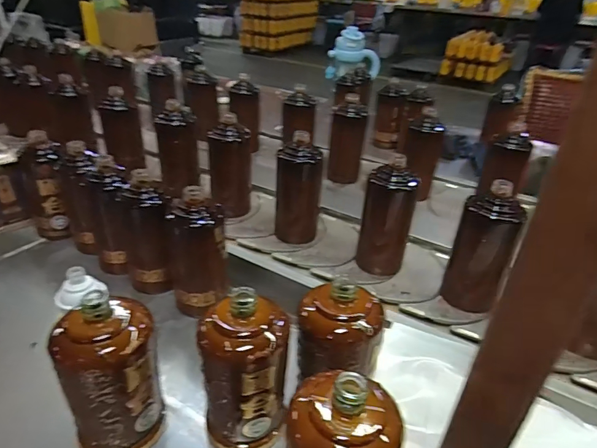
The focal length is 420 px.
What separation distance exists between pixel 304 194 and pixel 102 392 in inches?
16.84

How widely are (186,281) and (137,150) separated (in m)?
0.462

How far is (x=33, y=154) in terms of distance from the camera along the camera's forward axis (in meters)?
0.704

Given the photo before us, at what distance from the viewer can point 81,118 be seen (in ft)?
3.184

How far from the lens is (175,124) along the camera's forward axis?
811 millimetres

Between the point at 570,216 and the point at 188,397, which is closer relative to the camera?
the point at 570,216

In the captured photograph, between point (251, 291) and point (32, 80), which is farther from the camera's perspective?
point (32, 80)

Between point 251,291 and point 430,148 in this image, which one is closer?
point 251,291

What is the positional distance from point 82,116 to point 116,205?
47.4 centimetres

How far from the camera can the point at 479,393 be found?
0.899 ft

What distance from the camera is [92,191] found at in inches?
25.16

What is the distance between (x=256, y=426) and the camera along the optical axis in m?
0.427

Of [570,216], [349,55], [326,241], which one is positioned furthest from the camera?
[349,55]

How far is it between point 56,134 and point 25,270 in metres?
0.447

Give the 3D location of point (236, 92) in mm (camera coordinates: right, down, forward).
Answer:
(-153, -323, 1024)

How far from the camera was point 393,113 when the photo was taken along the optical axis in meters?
1.136

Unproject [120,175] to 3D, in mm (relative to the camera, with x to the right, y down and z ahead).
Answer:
(-279, -76, 652)

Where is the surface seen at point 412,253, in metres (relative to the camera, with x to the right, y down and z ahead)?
(0.204, 0.052, 0.742)

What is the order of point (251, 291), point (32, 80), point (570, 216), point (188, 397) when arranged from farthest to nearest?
point (32, 80) > point (188, 397) > point (251, 291) > point (570, 216)

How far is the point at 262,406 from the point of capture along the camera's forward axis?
0.415 metres

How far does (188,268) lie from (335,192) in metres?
0.434

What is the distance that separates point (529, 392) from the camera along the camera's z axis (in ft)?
0.828

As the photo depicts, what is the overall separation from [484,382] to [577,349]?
391 mm
